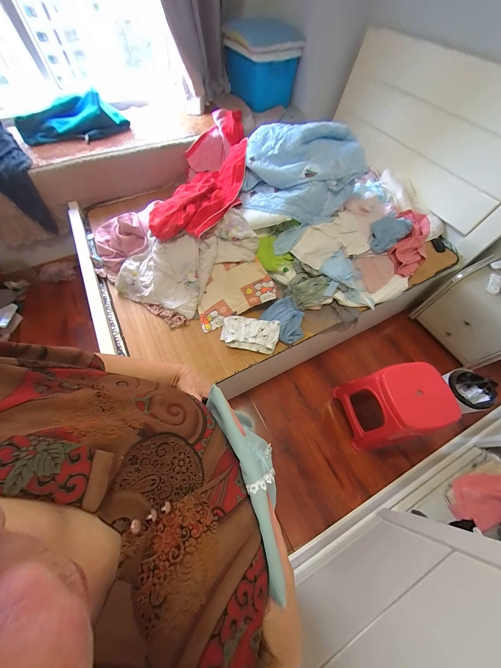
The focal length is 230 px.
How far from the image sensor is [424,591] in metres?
0.57

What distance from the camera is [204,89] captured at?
1.69 meters

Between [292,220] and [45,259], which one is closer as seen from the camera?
[292,220]

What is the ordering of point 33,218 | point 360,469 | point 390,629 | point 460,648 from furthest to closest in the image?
point 33,218, point 360,469, point 390,629, point 460,648

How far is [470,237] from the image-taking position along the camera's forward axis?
1293 mm

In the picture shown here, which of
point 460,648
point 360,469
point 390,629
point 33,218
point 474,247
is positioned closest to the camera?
point 460,648

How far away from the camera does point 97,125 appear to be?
59.89 inches

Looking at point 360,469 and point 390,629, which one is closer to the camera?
point 390,629

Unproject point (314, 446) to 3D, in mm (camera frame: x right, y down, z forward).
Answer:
(346, 613, 1242)

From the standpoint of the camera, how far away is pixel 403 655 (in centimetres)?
48.1

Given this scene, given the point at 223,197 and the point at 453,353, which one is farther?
the point at 453,353

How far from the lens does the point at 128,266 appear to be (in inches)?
45.07

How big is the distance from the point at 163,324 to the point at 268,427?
2.512ft

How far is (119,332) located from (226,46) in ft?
6.47

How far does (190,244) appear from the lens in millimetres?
1081

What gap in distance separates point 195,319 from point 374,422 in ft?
3.95

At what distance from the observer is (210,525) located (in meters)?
0.23

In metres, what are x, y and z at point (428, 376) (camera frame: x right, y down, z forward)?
(0.732, 0.174, 0.936)

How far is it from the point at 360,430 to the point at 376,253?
91.6 cm

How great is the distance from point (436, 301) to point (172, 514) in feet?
5.66

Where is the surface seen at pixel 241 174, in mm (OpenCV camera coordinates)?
(-43, -748, 1066)

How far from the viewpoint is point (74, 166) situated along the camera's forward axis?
143.1cm

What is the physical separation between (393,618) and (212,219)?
1.38 m
